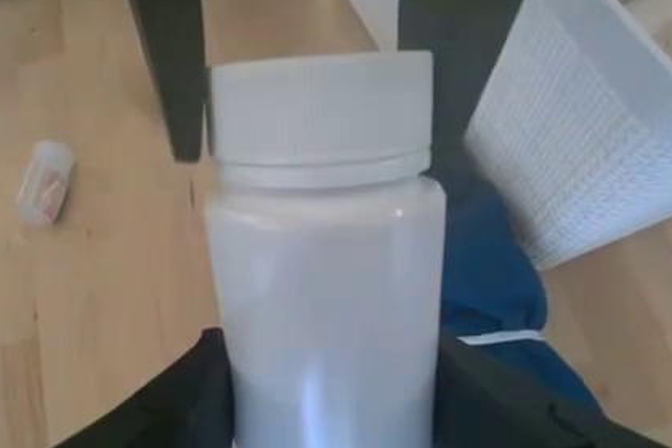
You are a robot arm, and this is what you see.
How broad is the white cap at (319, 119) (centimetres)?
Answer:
1.7 centimetres
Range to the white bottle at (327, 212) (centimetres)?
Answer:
7.4 centimetres
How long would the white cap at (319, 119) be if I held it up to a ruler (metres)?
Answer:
0.034 metres
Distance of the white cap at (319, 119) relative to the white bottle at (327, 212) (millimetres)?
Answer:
13 millimetres
